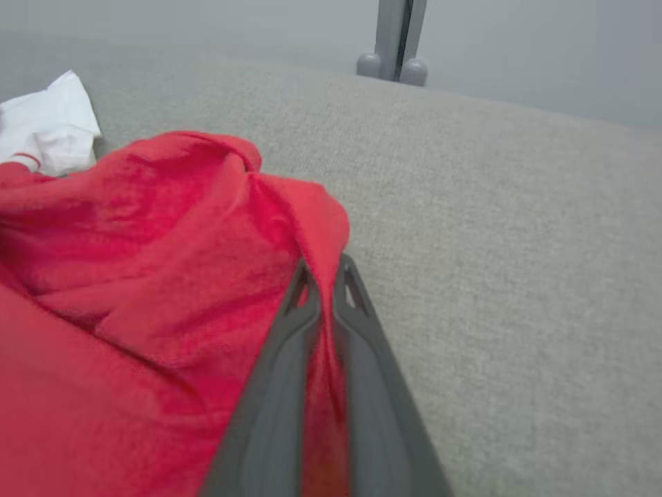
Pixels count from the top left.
In this photo, of pixel column 18, row 55 and pixel column 19, row 299, the more distant one is pixel column 18, row 55.
Comparing the fabric at pixel column 132, row 262 with pixel column 218, row 51, the nearer to the camera is the fabric at pixel column 132, row 262.
The scene depth at pixel column 559, row 477 is 4 inches.
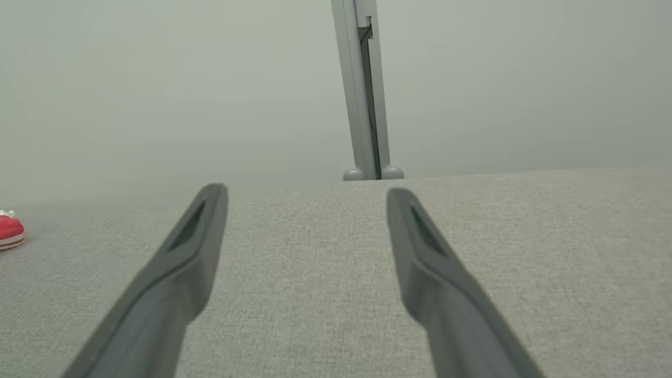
In this photo, of pixel column 442, row 331 and pixel column 417, row 367, the more distant one is pixel column 417, row 367.
Comparing pixel column 628, row 282 with pixel column 476, row 204, the nearer to the camera is pixel column 628, row 282.
The scene depth at pixel column 14, row 166 is 34 inches.
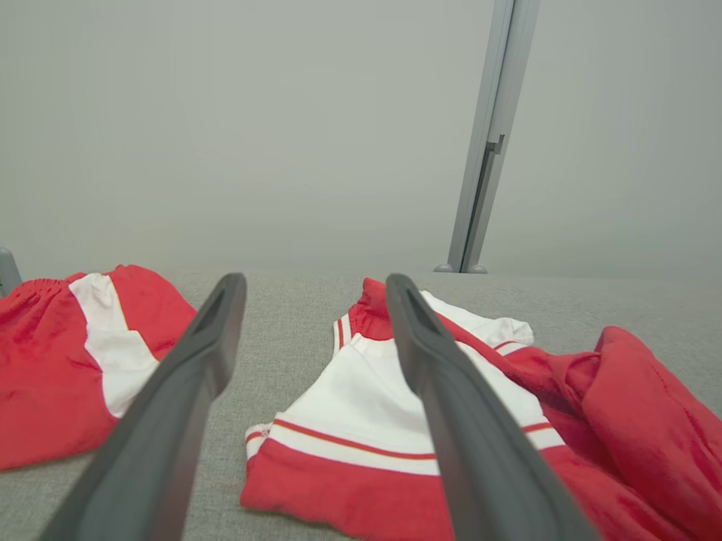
In this photo, of pixel column 382, row 170 and pixel column 359, row 385, the more distant one is pixel column 382, row 170.
Comparing the crumpled red-and-white garment at pixel column 356, row 397 with pixel column 499, row 288, the nearer to the camera is the crumpled red-and-white garment at pixel column 356, row 397.
The scene depth at pixel column 283, row 175 is 26 inches.
